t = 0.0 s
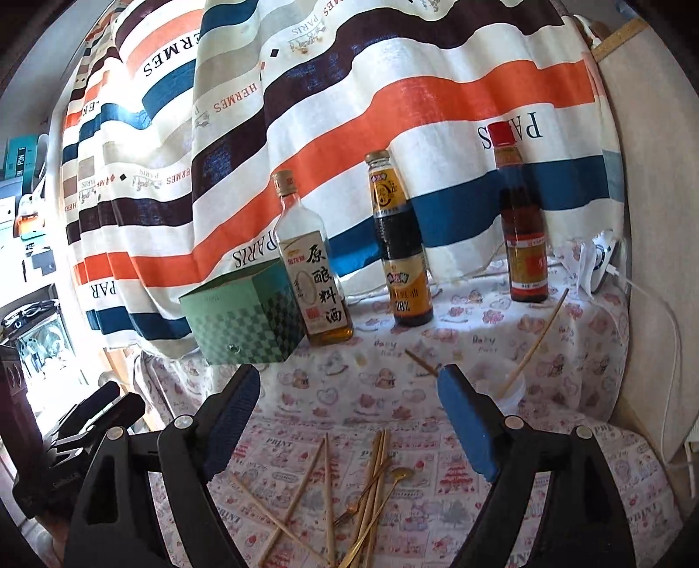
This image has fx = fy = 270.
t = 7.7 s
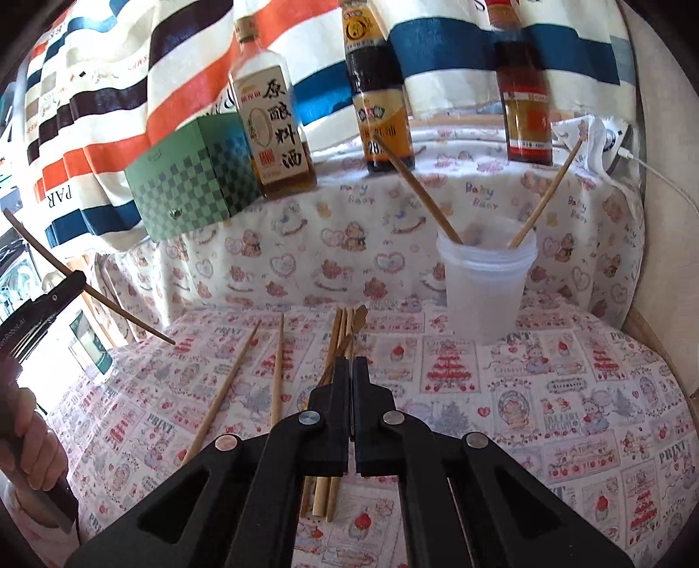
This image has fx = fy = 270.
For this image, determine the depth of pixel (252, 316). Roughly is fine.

Approx. 367 mm.

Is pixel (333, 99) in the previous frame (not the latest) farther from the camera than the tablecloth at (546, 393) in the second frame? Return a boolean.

True

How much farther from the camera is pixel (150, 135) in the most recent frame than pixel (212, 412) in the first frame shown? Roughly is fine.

215 mm.

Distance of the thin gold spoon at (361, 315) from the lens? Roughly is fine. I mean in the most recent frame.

Approx. 319 mm.

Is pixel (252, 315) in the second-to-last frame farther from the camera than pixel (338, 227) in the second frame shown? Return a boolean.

True

